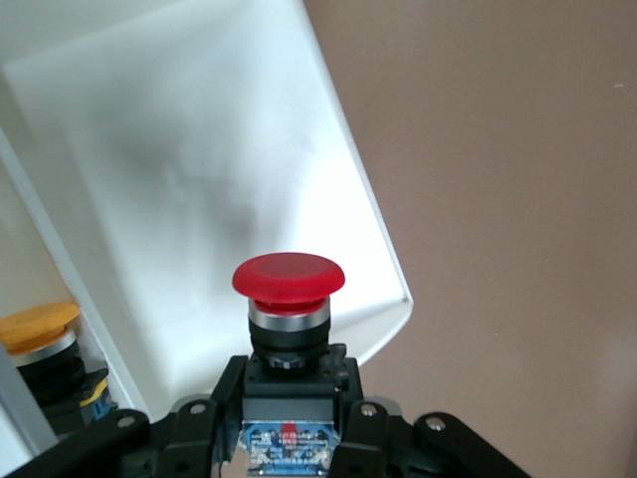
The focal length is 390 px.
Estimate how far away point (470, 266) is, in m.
0.453
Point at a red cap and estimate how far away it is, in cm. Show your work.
Pixel: (286, 283)
Endpoints: (233, 283), (343, 283)
Apparent size = 343 − 233 = 110 px
True size ≈ 3.8 cm
Distance = focal length × true size ÷ apparent size = 390 × 3.8 ÷ 110 = 13.5 cm
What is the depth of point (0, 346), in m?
0.157
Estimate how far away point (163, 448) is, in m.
0.106
